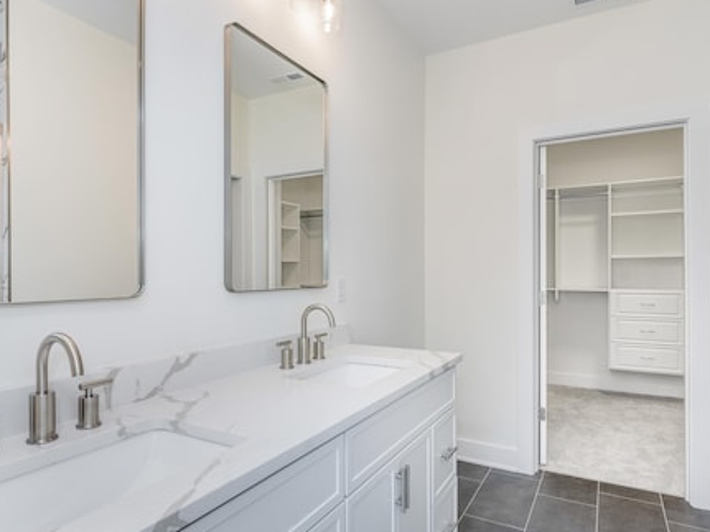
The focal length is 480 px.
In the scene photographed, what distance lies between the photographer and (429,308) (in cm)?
331

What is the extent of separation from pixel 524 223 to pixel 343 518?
226 cm

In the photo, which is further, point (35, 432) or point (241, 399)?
point (241, 399)

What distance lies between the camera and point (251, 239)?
1754 mm

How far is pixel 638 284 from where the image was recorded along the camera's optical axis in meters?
4.73

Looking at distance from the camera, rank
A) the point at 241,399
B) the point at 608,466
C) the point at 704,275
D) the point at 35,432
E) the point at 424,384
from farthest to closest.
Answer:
1. the point at 608,466
2. the point at 704,275
3. the point at 424,384
4. the point at 241,399
5. the point at 35,432

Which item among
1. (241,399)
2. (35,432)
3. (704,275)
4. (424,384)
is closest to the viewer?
(35,432)

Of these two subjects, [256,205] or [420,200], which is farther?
[420,200]

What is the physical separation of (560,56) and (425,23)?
2.74 ft

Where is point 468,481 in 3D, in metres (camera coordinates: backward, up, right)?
(-2.88, -1.27, 0.66)

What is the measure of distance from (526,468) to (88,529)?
285cm

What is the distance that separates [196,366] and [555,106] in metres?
2.59

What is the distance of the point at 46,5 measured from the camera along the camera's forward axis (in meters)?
1.13

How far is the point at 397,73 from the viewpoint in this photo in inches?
116

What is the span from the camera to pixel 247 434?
1042mm

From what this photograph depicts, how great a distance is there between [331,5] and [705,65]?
2.01 metres

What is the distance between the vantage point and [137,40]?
131 centimetres

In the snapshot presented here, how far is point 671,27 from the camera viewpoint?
2684 millimetres

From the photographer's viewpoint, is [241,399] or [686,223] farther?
[686,223]

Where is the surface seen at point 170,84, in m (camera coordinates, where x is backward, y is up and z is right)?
(-1.42, 0.54, -0.55)

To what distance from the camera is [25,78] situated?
107cm

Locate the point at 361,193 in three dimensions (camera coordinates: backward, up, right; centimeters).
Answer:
(-252, 38, 3)

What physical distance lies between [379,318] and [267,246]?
3.38 ft
